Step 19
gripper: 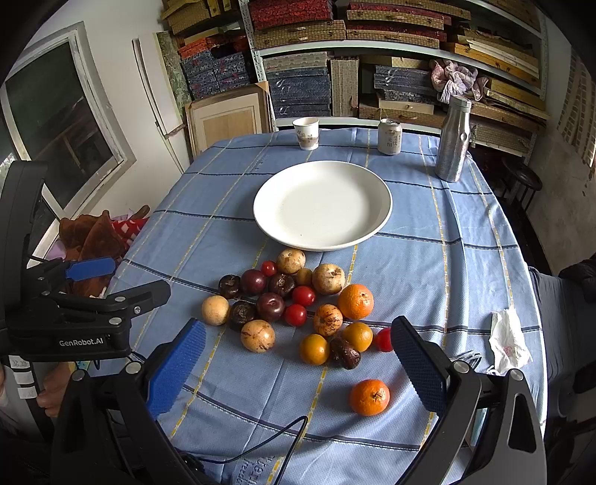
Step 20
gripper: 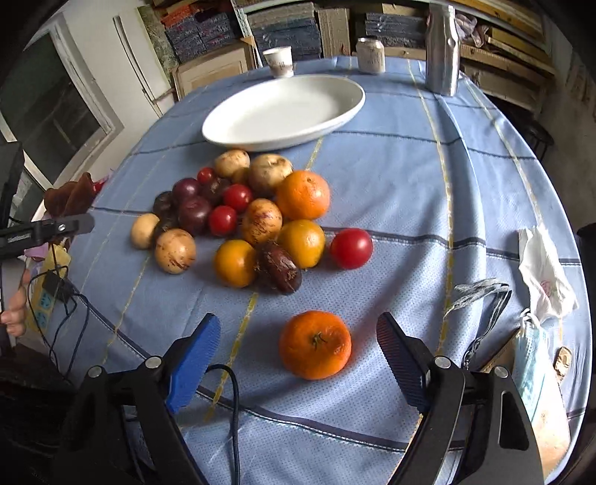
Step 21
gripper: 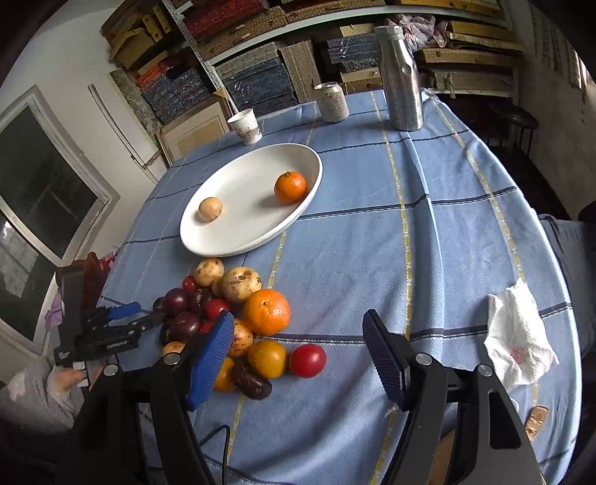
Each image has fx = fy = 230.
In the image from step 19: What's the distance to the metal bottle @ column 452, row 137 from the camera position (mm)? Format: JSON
{"result_mm": 373}
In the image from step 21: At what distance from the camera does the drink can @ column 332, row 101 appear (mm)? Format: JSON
{"result_mm": 412}
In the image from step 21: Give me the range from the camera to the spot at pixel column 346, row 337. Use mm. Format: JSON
{"result_mm": 204}
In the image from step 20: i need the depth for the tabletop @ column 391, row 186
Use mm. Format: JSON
{"result_mm": 213}
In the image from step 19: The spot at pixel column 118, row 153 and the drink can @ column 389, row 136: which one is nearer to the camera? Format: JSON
{"result": "drink can @ column 389, row 136"}
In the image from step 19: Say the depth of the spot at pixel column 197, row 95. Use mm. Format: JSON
{"result_mm": 1300}
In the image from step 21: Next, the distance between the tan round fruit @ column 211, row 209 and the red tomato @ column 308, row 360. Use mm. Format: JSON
{"result_mm": 288}
